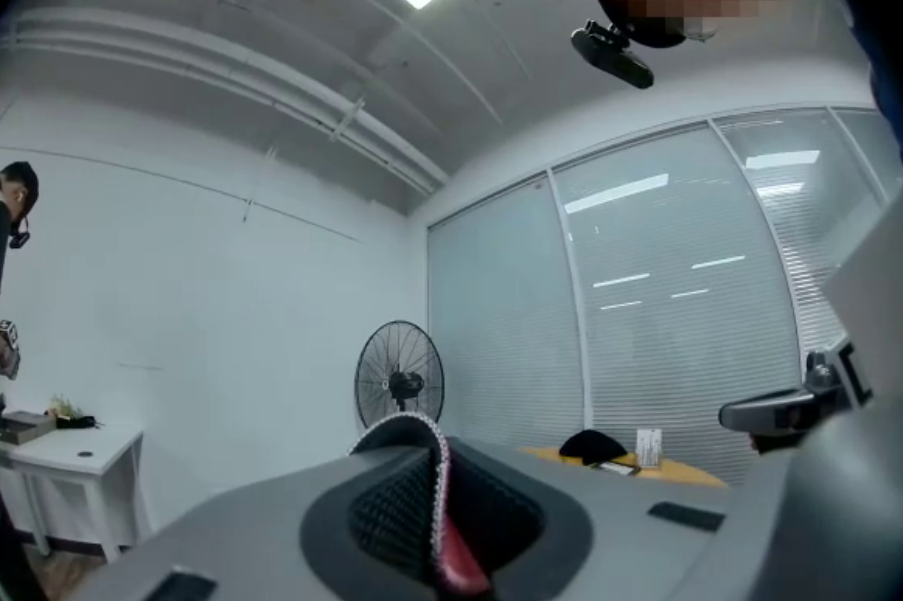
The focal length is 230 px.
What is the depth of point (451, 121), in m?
1.809
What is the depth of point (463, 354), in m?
1.503
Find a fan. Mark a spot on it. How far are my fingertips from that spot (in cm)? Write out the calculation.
Where the fingertips would meet: at (449, 438), depth ≈ 11.0 cm
Fan: at (400, 371), depth ≈ 134.9 cm
Forward = object depth - fingertip depth = 134.9 - 11.0 = 123.9 cm
Right of the fingertips ≈ -20.4 cm
Down from the fingertips ≈ 18.8 cm
Total distance = sqrt(forward^2 + right^2 + down^2) = sqrt(123.9^2 + (-20.4)^2 + 18.8^2) = 127.0 cm
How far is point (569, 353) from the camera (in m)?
1.077
